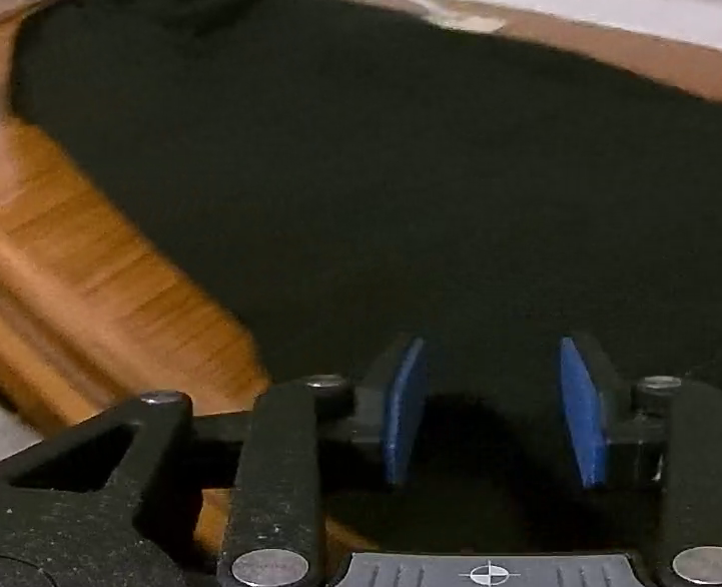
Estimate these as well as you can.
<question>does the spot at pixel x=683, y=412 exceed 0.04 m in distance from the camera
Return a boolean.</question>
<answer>true</answer>
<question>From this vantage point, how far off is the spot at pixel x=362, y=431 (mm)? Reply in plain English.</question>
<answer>The spot at pixel x=362, y=431 appears at a camera distance of 97 mm.</answer>
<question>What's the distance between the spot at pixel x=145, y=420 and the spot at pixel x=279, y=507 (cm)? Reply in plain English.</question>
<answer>The straight-line distance between the spot at pixel x=145, y=420 and the spot at pixel x=279, y=507 is 2.7 cm.</answer>
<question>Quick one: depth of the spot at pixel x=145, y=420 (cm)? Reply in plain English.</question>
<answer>The spot at pixel x=145, y=420 lies at roughly 9.1 cm from the camera.</answer>
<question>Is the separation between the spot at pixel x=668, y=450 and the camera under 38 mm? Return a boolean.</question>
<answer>false</answer>
